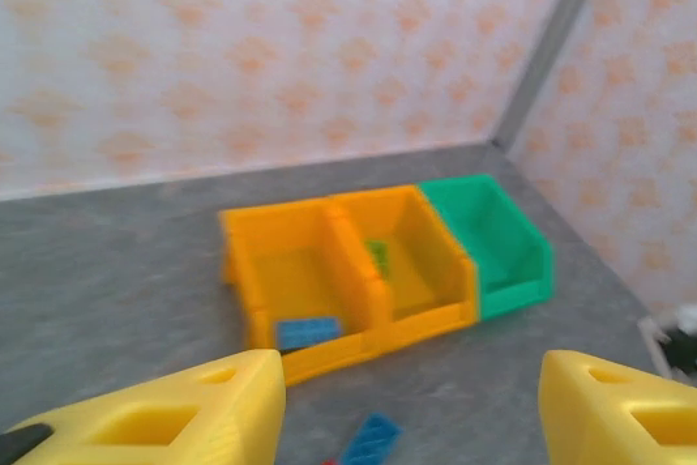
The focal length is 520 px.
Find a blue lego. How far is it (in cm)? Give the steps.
Location: (375, 440)
Opposite edges: (351, 442), (383, 463)
Size in pixels = √((383 - 351)² + (463 - 442)²) = 38 px
True size ≈ 3.2 cm
Depth = focal length · true size / size in pixels = 520 · 3.2 / 38 = 43.8 cm
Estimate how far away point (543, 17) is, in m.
0.829
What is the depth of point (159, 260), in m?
0.554
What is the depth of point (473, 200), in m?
0.716
